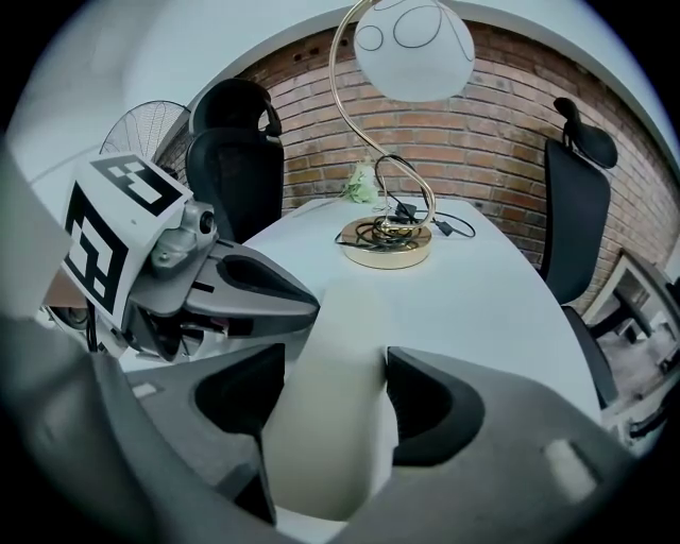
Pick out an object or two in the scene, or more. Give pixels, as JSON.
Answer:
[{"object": "pale glasses case", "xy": [330, 425]}]

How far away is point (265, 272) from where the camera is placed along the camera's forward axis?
0.134 meters

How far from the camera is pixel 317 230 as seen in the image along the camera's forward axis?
356mm

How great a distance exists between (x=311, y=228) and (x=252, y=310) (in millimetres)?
299

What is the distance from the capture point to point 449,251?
23.3 centimetres

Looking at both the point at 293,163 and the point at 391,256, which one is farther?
the point at 293,163

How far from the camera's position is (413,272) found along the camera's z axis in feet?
0.671

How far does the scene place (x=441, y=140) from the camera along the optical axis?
0.397 meters

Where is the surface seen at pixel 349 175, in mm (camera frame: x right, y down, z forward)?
(41, -369, 580)

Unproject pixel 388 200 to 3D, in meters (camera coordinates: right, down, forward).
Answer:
(0.165, -0.230, 0.498)

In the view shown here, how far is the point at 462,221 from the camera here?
30.0 centimetres

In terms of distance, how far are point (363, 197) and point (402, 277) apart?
35.6 centimetres

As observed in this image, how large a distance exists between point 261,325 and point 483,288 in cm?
24.6

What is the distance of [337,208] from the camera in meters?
0.468

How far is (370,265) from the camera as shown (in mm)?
222

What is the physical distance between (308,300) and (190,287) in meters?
0.089

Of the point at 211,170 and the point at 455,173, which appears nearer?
the point at 211,170

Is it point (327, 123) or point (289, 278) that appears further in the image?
point (327, 123)
